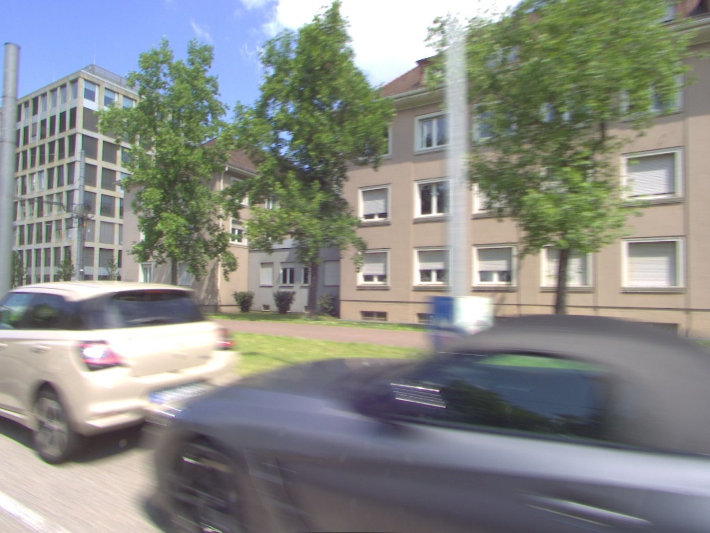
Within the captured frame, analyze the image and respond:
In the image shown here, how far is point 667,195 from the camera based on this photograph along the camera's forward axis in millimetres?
18801

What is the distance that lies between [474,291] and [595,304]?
540 centimetres

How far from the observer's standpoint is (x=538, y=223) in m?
13.7

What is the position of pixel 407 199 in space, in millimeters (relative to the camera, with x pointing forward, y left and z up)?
(24621, -2920, 3625)

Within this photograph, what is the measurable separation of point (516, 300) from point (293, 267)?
51.0 feet

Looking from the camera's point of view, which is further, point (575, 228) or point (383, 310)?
point (383, 310)

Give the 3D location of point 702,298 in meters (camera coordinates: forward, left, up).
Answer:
(17.78, -13.97, -1.25)

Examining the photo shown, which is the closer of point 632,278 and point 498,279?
point 632,278

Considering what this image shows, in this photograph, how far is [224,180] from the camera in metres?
30.8

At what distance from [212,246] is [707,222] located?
24.8 meters

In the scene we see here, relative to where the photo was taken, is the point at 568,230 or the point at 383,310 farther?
the point at 383,310

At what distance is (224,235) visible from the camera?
2707 centimetres

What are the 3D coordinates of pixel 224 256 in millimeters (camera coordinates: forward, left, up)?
(26967, 8151, 588)

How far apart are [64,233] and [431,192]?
55.4 m

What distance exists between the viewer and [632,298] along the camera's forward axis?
62.4ft

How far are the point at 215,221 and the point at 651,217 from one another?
25.2 metres

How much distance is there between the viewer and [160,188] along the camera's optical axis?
24.1 metres

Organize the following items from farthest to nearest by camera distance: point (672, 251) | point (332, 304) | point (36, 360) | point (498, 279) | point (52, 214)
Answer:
point (52, 214) > point (332, 304) > point (498, 279) > point (672, 251) > point (36, 360)

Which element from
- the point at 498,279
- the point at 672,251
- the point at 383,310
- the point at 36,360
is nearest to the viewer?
the point at 36,360

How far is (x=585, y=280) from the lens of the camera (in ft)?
66.1

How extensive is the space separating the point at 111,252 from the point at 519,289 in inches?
2363

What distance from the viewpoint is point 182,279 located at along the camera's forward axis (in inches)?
1266

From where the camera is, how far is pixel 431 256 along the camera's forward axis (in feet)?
78.6
